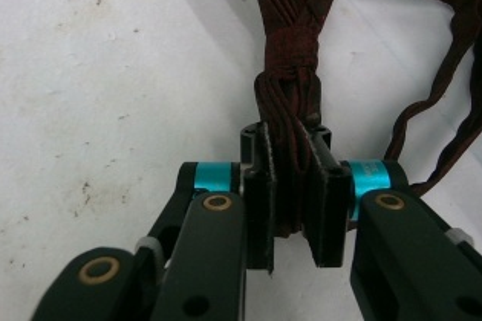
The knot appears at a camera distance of 4 inches.
